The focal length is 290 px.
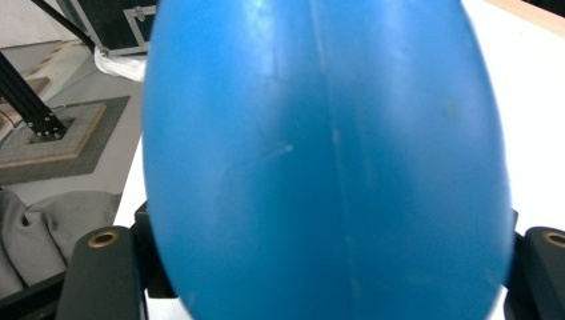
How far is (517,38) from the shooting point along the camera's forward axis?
360mm

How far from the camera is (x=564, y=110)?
260 millimetres

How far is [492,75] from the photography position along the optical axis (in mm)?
309

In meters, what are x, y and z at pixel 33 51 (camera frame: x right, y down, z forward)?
(-2.011, -0.878, 2.333)

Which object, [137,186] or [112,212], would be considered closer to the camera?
[137,186]

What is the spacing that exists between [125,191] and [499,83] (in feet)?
1.243

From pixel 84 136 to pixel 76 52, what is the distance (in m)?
1.269

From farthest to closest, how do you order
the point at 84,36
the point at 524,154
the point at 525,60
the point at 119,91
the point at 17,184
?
the point at 84,36 → the point at 119,91 → the point at 17,184 → the point at 525,60 → the point at 524,154

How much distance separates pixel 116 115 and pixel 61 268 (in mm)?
1447

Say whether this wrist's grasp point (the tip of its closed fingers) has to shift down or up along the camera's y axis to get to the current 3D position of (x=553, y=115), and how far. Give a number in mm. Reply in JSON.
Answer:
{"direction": "up", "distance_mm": 46}

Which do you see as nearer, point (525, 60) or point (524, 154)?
point (524, 154)

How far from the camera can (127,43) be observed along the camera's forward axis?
71.03 inches

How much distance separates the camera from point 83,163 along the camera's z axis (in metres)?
1.301

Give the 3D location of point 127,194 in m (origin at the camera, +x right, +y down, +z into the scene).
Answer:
(-0.133, 0.029, 0.247)

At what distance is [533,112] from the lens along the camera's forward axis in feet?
0.857

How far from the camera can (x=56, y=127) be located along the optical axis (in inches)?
55.84

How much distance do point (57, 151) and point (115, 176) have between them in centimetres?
36.9

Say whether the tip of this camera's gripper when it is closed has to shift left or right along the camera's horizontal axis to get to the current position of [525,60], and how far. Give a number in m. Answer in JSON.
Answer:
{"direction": "right", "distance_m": 0.265}

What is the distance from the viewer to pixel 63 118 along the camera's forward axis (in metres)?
1.526

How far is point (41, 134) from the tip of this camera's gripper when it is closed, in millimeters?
1751

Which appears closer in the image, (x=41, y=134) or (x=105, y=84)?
(x=41, y=134)

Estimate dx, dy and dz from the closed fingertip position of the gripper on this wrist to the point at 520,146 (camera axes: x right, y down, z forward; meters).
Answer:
(0.186, -0.018, 0.123)

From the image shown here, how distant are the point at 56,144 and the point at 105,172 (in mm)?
359

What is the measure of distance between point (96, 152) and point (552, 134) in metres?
1.549

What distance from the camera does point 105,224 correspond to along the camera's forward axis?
33.6cm

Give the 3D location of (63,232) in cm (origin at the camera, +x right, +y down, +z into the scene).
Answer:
(-24.5, 8.2, 32.2)

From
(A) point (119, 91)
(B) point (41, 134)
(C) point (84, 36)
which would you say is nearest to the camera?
(B) point (41, 134)
